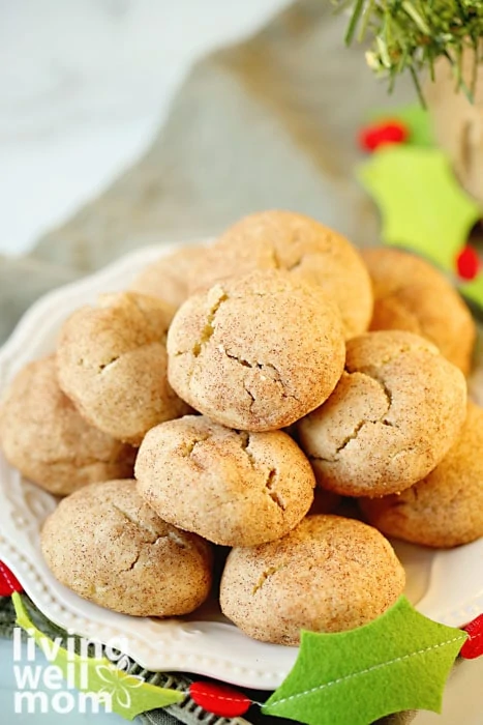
At what distance from the camera does the felt holly leaf near (98, 674) appear?
1) 15.9 cm
2) 42.6 cm
3) 26.0 cm
4) 9.7 cm
2)
how long is the thing, the round cookie near (311, 580)
1) 5.5 cm
2) 3.6 cm
3) 8.5 cm
4) 2.3 cm
1)
Give the depth of the round cookie near (311, 580) relative to the camera.
1) 42.4 cm
2) 20.7 cm
1)
Estimate how far from the lens the red berry decoration near (219, 699) is.
1) 42.2 cm
2) 77.0 cm
3) 12.7 cm
4) 23.1 cm
1)
How long is the red berry decoration near (219, 699) physically?
1.8 cm
